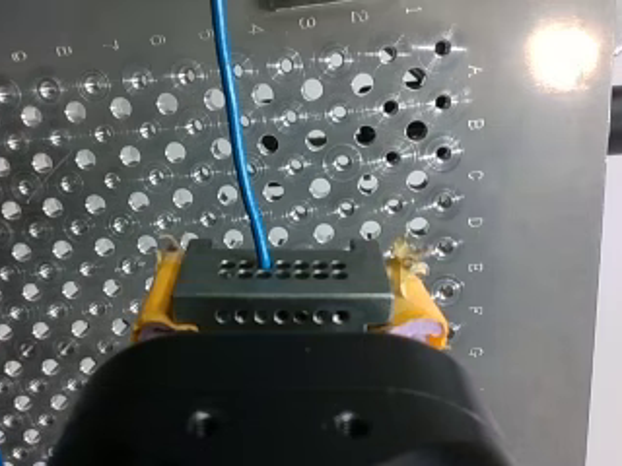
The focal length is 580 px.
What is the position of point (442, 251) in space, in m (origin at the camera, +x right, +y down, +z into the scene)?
(0.056, 0.008, 0.253)

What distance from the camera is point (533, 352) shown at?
0.868 ft

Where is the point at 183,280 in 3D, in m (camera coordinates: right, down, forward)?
(-0.025, 0.010, 0.115)

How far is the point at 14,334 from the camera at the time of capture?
0.279 m

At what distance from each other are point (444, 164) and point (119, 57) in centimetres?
14.0

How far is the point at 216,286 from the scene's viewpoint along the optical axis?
113 millimetres

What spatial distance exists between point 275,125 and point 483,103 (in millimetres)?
83

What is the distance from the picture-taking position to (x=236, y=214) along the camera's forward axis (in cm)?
25.4

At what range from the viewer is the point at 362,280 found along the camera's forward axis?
0.375 ft

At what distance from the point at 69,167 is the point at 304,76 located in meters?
0.111

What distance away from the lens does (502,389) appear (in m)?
0.271

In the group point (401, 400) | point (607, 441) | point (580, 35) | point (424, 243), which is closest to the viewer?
point (401, 400)

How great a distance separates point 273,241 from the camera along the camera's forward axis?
0.256 meters

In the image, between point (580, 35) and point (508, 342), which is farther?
point (508, 342)

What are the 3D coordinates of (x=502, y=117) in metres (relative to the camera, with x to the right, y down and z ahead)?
(0.075, -0.045, 0.235)

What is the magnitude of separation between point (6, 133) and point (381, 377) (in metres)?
0.231

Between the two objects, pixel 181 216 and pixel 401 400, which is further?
pixel 181 216

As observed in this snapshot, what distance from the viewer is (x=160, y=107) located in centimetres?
24.2

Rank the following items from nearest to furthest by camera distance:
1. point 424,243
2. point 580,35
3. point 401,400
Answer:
point 401,400
point 580,35
point 424,243

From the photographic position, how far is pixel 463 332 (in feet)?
0.865

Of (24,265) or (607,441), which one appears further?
(607,441)

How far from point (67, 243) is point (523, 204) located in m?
0.201

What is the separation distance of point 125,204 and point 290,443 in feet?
0.681
